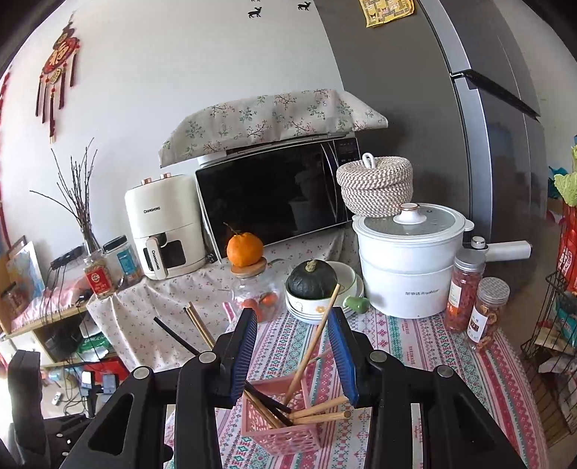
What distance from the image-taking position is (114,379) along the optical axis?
0.539m

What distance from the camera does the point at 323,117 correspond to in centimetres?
53.7

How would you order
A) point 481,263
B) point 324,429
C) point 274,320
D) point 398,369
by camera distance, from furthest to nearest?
1. point 274,320
2. point 481,263
3. point 324,429
4. point 398,369

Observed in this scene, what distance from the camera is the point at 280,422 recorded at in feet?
0.678

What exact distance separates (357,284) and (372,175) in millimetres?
224

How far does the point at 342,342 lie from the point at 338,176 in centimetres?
41.7

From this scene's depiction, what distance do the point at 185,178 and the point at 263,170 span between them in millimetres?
247

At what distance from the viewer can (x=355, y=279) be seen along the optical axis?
44.5 cm

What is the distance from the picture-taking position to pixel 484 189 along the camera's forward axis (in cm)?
39.7

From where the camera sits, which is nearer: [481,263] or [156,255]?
[481,263]

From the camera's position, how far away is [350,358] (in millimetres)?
78

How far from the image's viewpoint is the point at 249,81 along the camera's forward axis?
2.543 ft

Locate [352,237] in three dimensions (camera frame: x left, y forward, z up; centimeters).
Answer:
(-20.1, 70.5, -0.8)

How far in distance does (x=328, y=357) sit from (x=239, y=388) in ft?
1.109

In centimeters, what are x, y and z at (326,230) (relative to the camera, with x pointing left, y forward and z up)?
(-11.5, 68.8, 1.3)

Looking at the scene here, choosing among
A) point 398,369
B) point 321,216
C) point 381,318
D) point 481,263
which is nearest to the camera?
point 398,369

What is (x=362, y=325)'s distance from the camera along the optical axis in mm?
410

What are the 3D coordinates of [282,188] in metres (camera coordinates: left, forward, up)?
(0.016, 0.591, 0.119)

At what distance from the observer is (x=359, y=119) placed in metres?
0.547

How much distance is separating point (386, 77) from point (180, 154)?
66.4 centimetres

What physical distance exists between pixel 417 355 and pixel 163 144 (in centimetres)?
65.8

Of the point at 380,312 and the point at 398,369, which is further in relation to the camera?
the point at 380,312

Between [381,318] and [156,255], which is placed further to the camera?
[156,255]
